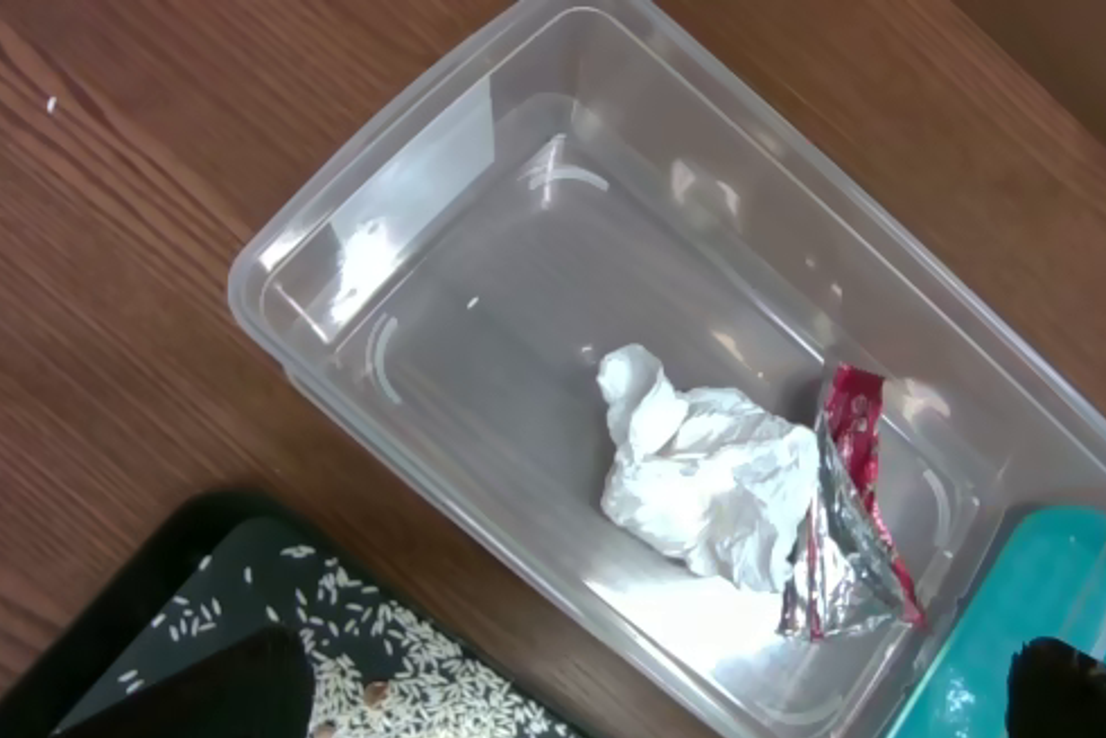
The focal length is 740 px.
Edge to edge, the tissue spans 4 inches.
